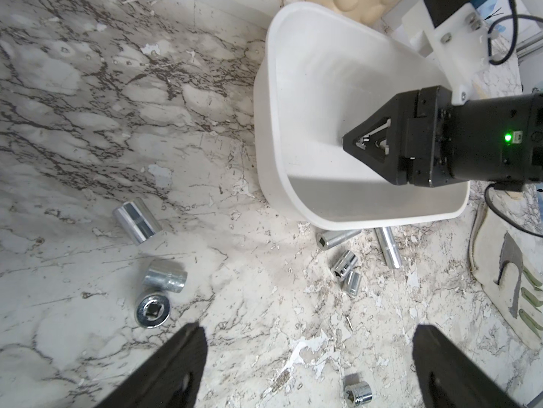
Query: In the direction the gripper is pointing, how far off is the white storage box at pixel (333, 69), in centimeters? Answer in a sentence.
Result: Along the gripper's pointing direction, the white storage box at pixel (333, 69) lies ahead of the fingertips by 22.9 centimeters.
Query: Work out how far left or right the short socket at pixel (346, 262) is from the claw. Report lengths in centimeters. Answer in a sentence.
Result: Centering the tool tip on the short socket at pixel (346, 262) calls for a sideways translation of 3.8 centimeters right.
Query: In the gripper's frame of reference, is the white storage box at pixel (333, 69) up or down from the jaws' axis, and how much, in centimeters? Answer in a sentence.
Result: The TCP, moving up or down in the gripper's own frame to center on the white storage box at pixel (333, 69), needs to go 7.6 centimeters up.
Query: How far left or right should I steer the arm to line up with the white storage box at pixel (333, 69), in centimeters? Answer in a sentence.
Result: The sideways correction needed to align the end effector with the white storage box at pixel (333, 69) is 2.7 centimeters right.
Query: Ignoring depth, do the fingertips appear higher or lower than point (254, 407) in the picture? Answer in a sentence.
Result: In the picture, the fingertips appear higher than point (254, 407).
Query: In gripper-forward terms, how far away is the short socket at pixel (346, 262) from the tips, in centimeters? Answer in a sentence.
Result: Looking down the gripper's axis, the fingertips are behind the short socket at pixel (346, 262) by 13.0 centimeters.
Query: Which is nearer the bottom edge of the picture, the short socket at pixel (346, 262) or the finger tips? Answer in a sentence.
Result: The finger tips are nearer the bottom of the picture than the short socket at pixel (346, 262).
